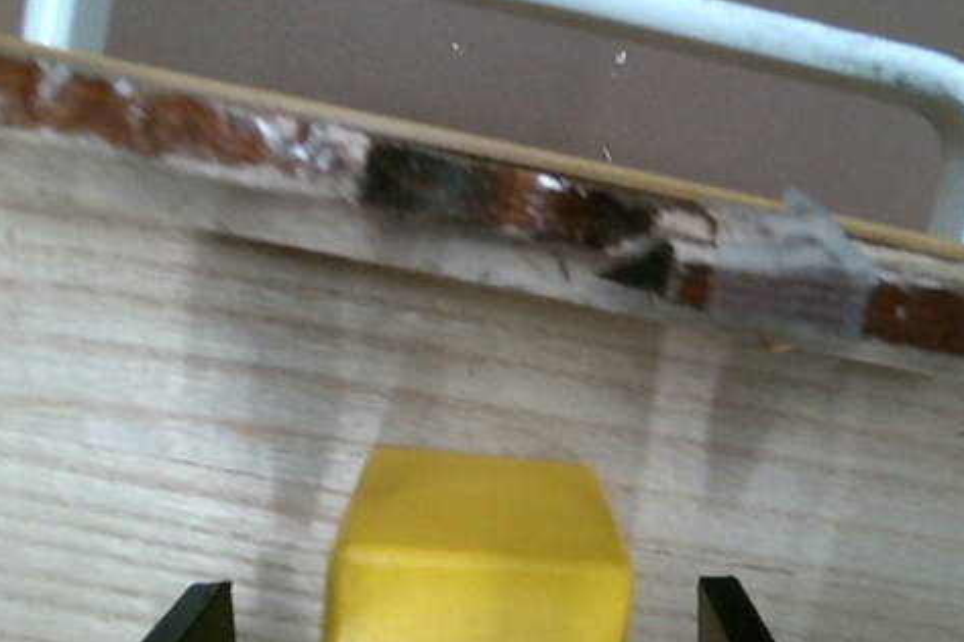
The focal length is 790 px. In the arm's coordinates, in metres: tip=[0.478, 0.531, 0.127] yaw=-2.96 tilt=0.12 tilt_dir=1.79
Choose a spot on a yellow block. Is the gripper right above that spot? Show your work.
Yellow block: at (479, 579)
Where the gripper would land: (466, 593)
Gap right in the image ≈ 0.005 m
Gap up in the image ≈ 0.027 m
Image right, in the arm's axes = (cos(yaw), sin(yaw)) = (cos(-2.96), sin(-2.96)) = (-0.984, -0.181)
Image up, in the arm's axes = (-sin(yaw), cos(yaw)) = (0.181, -0.984)
Move = gap right · image right + gap up · image up = 0.005 · (-0.984, -0.181) + 0.027 · (0.181, -0.984) = (0.000, -0.027) m
Goal = tip + move = (0.478, 0.531) + (0.000, -0.027) = (0.478, 0.504) m
Distance to move = √(0.000² + (-0.027)²) = 0.027 m
Lined up (within 0.02 m)? 0.027 ≥ 0.02, so no
